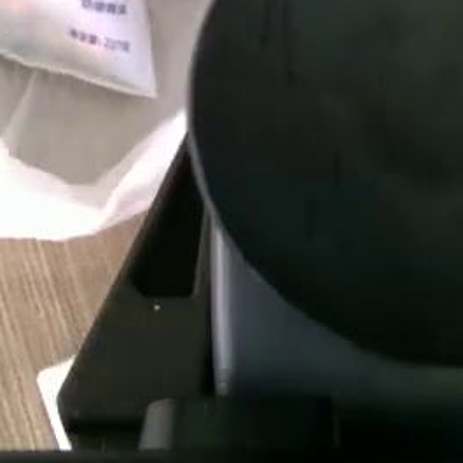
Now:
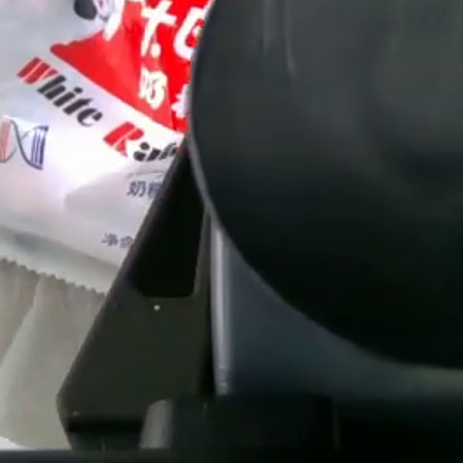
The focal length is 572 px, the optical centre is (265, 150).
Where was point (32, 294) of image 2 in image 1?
[27, 82]
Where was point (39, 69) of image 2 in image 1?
out of view
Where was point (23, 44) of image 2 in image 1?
out of view
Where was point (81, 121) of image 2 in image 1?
out of view
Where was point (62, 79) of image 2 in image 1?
out of view
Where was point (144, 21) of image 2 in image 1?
out of view
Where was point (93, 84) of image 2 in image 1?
out of view
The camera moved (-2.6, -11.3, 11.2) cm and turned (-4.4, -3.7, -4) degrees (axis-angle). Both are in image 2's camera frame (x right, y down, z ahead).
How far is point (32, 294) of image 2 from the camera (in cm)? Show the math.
Match in image 1: (27, 82)
Lens distortion: small
With the camera's turn undone = (27, 82) rotated by (4.4, 3.7, 4) degrees = (73, 24)
Parallax in y = 24 - 294 = -270 px
Pixels from centre = 24 - 150 = -126 px
Depth = (focal length * move down - pixels from centre * move ahead) / parallax = (572 * (-11.3) - (-126) * 11.2) / (-270) = (-6463.6 - (-1411.2)) / (-270) = -5052.4 / (-270) = 18.7 cm
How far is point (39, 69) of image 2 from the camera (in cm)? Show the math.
Match in image 1: out of view, so can't triangulate
Estimated depth ~ 17.6 cm
